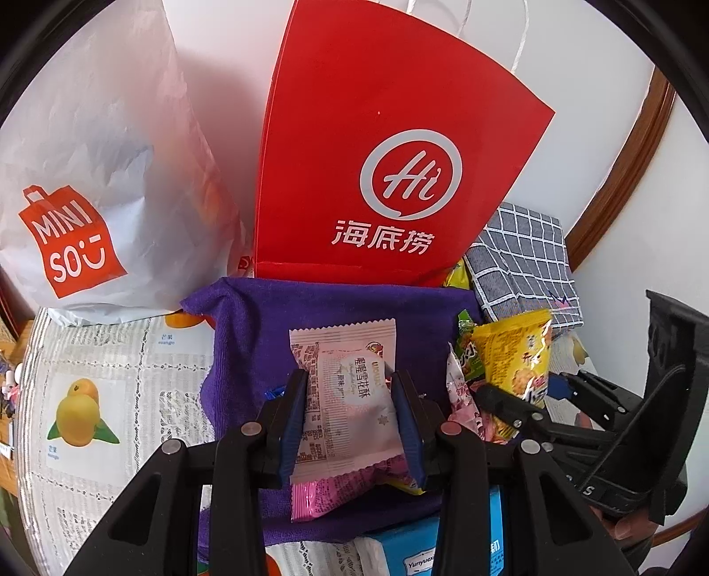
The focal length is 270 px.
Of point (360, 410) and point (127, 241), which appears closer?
point (360, 410)

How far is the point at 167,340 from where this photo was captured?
0.21 meters

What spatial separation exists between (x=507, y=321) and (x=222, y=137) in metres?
0.31

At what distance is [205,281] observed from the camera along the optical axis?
0.22 metres

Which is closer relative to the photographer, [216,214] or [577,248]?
[216,214]

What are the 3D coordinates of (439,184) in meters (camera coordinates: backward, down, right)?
(-0.195, -0.100, 0.073)

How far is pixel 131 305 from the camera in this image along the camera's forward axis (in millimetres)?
182

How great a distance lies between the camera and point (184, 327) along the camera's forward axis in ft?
0.73

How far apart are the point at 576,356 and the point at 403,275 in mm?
410

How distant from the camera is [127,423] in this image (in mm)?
153

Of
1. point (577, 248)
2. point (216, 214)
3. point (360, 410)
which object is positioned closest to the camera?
point (360, 410)

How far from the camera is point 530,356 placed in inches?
5.83

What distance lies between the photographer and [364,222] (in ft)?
0.72

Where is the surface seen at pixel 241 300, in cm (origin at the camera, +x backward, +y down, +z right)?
(-21.8, -0.6, -9.1)

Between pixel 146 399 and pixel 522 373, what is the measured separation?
0.941 ft

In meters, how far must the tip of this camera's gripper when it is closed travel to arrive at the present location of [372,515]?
0.11

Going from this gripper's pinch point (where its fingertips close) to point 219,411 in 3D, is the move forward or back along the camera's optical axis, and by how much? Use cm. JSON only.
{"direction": "forward", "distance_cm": 3.2}

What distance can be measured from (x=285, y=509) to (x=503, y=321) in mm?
202

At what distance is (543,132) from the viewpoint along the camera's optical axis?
15.8cm

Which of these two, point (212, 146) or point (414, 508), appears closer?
point (414, 508)

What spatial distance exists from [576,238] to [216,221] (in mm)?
735

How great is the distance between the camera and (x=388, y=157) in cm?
17.0

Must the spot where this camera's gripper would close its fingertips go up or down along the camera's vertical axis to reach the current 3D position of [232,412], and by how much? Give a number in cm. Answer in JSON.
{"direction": "down", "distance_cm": 4.0}

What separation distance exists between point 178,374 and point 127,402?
58 millimetres

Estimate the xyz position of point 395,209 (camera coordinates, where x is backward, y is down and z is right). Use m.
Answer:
(-0.213, -0.081, 0.039)

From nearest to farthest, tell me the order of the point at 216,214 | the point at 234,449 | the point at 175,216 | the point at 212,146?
the point at 234,449, the point at 175,216, the point at 216,214, the point at 212,146

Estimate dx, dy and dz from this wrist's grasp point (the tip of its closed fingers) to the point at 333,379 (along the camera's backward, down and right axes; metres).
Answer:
(0.019, -0.005, -0.007)
